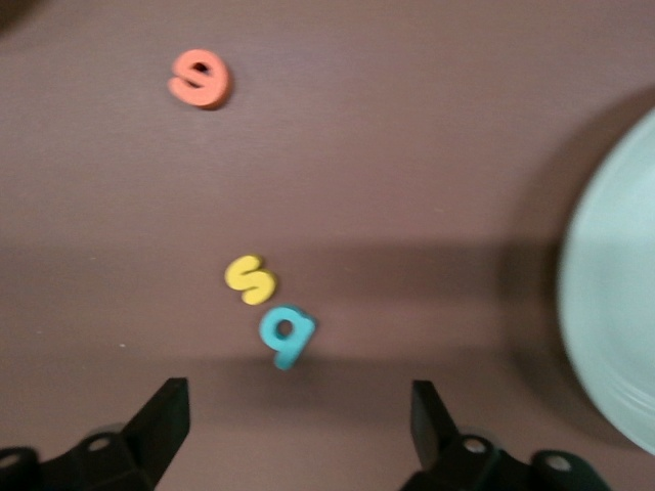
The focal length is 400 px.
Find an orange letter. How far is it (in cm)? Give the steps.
Pixel: (201, 84)
Edges: (172, 70), (228, 86)
Span in the image = sqrt((228 - 172)^2 + (86 - 70)^2) = 58 px
True span ≈ 2.8 cm
Depth = focal length * true span / span in the image = 400 * 2.8 / 58 = 19.3 cm
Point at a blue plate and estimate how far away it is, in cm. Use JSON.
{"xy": [606, 296], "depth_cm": 19.7}
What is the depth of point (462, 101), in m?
0.193
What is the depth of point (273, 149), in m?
0.200
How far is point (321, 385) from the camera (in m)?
0.219
